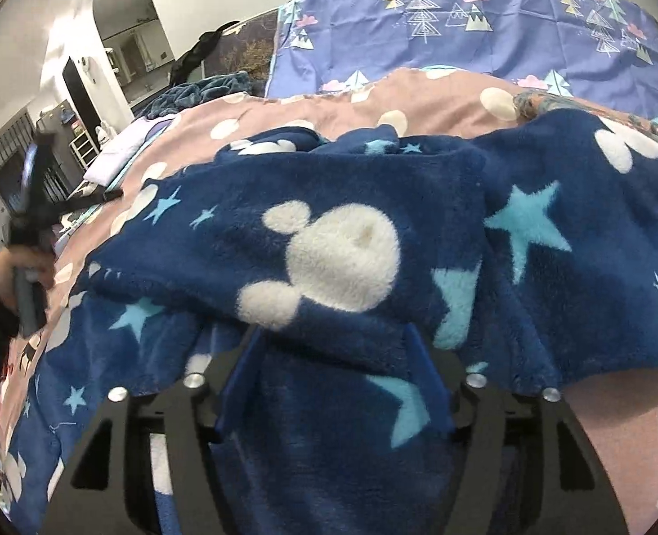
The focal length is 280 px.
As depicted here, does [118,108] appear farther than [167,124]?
Yes

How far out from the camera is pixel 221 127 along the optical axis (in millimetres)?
574

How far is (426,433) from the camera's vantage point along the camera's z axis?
80 mm

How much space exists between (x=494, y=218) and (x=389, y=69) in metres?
0.789

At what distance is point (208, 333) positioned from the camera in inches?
5.31

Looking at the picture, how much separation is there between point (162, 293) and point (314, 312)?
0.107 m

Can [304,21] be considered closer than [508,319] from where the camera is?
No

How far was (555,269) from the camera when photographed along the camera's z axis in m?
0.089

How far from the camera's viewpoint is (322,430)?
8.7 cm

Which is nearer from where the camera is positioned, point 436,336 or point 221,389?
point 221,389

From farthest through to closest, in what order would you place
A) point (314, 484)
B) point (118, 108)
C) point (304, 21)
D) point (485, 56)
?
point (118, 108), point (304, 21), point (485, 56), point (314, 484)

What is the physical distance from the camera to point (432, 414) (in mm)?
73

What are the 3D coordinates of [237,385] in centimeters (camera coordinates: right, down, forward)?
(-2.9, 3.8, 7.9)

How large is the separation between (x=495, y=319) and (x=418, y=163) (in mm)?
87

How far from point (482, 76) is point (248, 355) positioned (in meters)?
0.569

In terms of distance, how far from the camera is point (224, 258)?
146 millimetres

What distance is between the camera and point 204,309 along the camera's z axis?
137 mm

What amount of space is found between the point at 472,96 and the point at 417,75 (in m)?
0.152

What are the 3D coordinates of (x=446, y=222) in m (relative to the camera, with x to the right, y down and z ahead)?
(0.052, -0.020, 0.112)

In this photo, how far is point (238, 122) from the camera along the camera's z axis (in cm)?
57.6

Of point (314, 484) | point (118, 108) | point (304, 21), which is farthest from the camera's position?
point (118, 108)

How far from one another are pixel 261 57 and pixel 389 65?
534 millimetres

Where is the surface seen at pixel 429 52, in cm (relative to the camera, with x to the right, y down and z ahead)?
(29.1, -62.0, 58.3)
